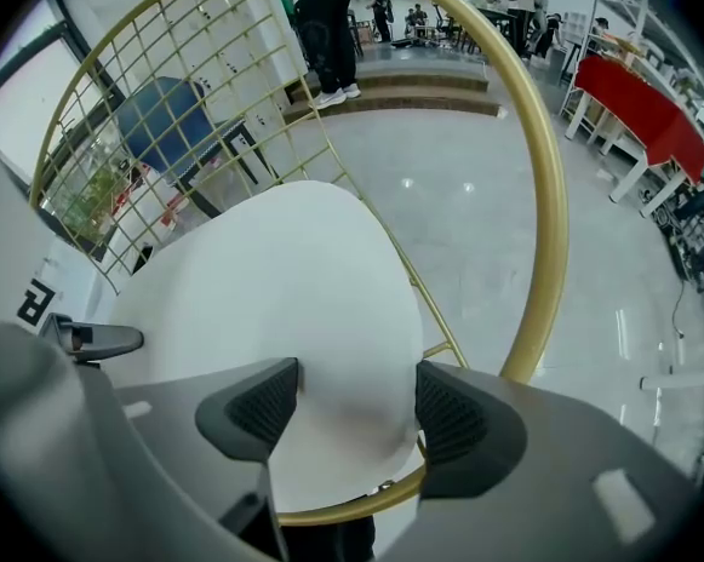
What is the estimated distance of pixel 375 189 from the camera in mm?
754

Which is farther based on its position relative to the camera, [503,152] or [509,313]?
[503,152]

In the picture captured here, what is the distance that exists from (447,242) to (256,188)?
1.058 metres

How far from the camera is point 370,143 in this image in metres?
0.901

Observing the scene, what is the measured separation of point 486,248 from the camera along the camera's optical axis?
1.822ft

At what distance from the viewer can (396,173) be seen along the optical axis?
30.15 inches

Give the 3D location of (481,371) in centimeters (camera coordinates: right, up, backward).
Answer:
(37.3, -26.6, -43.7)

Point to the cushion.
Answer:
[270, 285]

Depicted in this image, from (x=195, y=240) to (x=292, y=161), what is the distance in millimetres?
1110

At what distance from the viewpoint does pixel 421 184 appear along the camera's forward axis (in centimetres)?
71.3

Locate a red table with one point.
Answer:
[642, 102]

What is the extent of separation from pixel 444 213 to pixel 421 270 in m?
0.267

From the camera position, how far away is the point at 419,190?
70.1 cm

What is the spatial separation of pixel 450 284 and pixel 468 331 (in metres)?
0.158

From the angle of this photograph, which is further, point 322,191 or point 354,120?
point 354,120

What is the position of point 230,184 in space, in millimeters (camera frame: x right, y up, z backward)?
(-838, 654, -1043)

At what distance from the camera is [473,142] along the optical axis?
2.515 ft

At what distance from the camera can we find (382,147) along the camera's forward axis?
0.867 meters

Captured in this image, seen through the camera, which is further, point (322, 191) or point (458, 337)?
point (458, 337)
